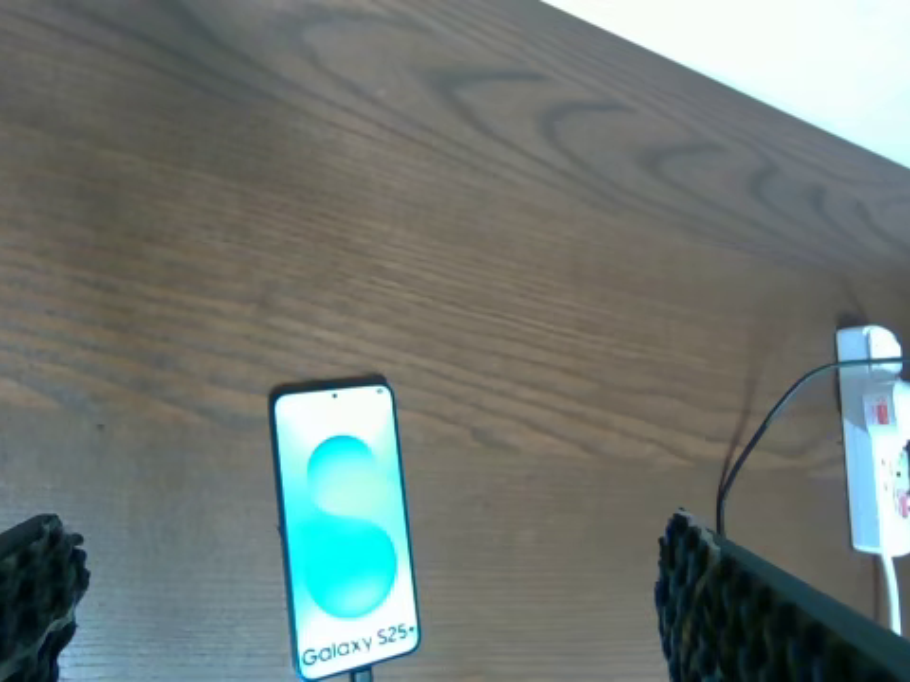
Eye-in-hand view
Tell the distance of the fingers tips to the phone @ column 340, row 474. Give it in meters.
0.260 metres
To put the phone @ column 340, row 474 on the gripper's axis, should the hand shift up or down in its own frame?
down
